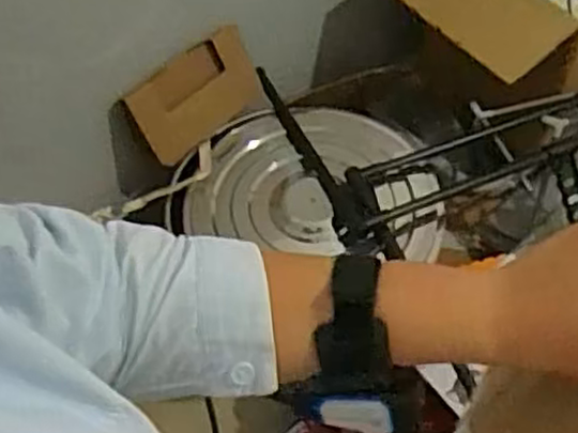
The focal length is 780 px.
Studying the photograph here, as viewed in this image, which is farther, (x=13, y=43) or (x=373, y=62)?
(x=373, y=62)

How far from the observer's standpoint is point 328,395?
1.405ft

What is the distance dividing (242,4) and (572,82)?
670mm

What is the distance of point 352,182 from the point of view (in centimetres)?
122.6

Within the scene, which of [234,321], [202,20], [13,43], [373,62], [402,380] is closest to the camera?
[234,321]

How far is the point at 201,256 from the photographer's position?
1.364ft

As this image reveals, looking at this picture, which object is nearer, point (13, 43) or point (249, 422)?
point (13, 43)

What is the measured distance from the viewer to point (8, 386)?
0.288 meters

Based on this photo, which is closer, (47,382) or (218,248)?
(47,382)

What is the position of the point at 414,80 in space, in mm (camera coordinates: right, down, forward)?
(217, -235, 1360)

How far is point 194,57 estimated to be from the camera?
1236mm

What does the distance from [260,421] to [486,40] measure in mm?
718

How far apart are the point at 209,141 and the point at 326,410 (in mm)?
881

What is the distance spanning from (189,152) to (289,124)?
16.9 centimetres

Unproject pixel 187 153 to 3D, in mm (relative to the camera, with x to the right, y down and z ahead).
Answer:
(-164, -102, 1253)

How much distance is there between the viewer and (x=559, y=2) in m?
1.258

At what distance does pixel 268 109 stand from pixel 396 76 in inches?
9.72

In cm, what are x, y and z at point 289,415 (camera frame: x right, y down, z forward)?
(0.1, 32.4, 127.3)

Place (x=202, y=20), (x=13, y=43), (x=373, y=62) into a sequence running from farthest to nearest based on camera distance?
(x=202, y=20) → (x=373, y=62) → (x=13, y=43)

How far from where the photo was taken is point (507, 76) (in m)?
1.256

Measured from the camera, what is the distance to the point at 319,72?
4.920 feet

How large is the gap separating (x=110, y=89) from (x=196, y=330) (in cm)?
87.1

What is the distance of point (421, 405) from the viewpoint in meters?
1.221
